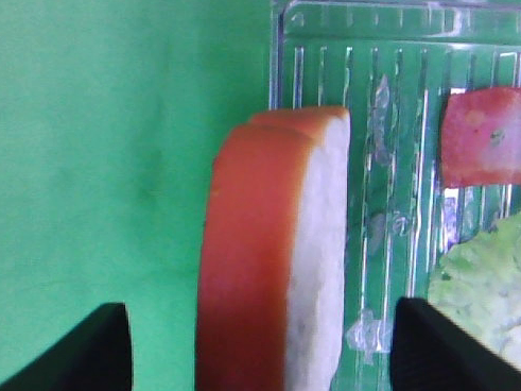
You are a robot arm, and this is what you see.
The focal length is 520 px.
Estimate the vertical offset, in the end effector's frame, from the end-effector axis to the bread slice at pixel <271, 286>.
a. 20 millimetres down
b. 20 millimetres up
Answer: b
